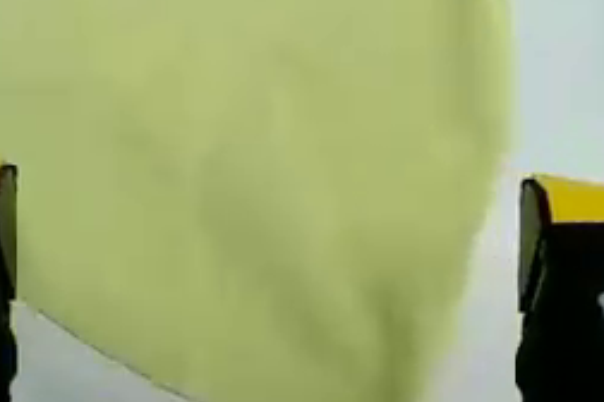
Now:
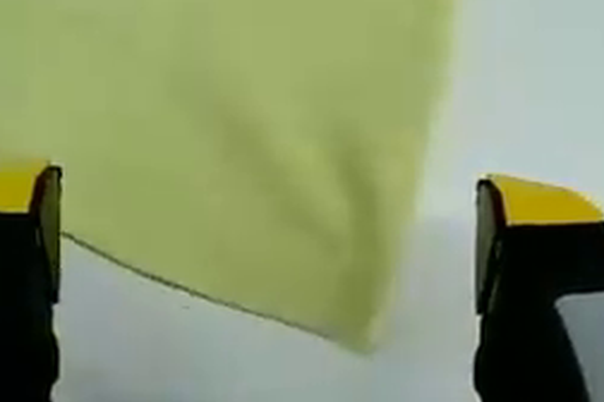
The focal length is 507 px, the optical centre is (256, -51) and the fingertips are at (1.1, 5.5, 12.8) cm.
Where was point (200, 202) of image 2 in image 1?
[216, 323]
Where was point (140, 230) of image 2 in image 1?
[151, 337]
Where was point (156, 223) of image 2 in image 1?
[168, 337]
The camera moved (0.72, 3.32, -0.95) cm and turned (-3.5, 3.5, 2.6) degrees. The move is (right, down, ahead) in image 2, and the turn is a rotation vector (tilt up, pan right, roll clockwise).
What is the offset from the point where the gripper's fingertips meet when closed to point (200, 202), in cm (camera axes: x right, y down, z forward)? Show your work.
In image 1: (216, 323)
Lens distortion: too large to triangulate
Estimated depth ≈ 14.0 cm
Right of the camera ≈ -1.7 cm
Down from the camera ≈ 7.7 cm
Offset = (right, down, depth) - fingertips = (-1.7, 7.7, 14.0) - (1.1, 5.5, 12.8) = (-2.8, 2.2, 1.2) cm
If I closed now, would that point be between the fingertips? no
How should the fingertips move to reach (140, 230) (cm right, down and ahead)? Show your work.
In image 1: (151, 337)
Lens distortion: too large to triangulate
Estimated depth ≈ 13.5 cm
Right of the camera ≈ -3.6 cm
Down from the camera ≈ 8.6 cm
Offset = (right, down, depth) - fingertips = (-3.6, 8.6, 13.5) - (1.1, 5.5, 12.8) = (-4.7, 3.1, 0.7) cm
If I closed now, would that point be between the fingertips? no
